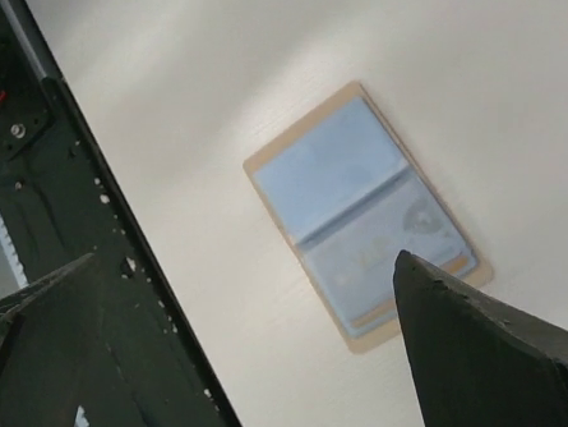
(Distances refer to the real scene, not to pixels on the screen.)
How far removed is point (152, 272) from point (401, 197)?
211 millimetres

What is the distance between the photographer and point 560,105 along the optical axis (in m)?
0.30

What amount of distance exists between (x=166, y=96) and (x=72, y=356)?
32.6 centimetres

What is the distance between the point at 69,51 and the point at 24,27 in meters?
0.07

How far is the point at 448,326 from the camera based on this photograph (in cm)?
11.1

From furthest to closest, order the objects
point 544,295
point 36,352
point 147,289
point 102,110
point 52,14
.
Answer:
point 52,14 > point 102,110 > point 147,289 > point 544,295 > point 36,352

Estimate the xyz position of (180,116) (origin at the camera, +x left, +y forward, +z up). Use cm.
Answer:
(8.5, 40.7, 7.9)

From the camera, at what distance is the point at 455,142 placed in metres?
0.33

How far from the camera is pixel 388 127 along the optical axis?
1.119ft

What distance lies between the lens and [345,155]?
0.35 metres

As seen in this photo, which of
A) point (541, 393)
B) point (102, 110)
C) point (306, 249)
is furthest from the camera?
point (102, 110)

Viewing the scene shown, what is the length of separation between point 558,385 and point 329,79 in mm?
312

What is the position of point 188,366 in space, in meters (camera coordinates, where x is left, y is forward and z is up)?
(0.074, 0.386, -0.118)

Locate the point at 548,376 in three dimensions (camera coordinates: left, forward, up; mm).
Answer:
(-39, 75, -24)

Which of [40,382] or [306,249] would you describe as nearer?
[40,382]

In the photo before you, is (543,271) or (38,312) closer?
(38,312)

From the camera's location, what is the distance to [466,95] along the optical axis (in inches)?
12.77

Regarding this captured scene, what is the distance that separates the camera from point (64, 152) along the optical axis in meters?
0.45

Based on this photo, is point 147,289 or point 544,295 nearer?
point 544,295

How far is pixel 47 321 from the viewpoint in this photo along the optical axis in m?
0.10

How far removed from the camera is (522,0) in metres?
0.32

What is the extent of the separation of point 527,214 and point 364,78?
138mm

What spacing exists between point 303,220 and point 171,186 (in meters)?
0.12
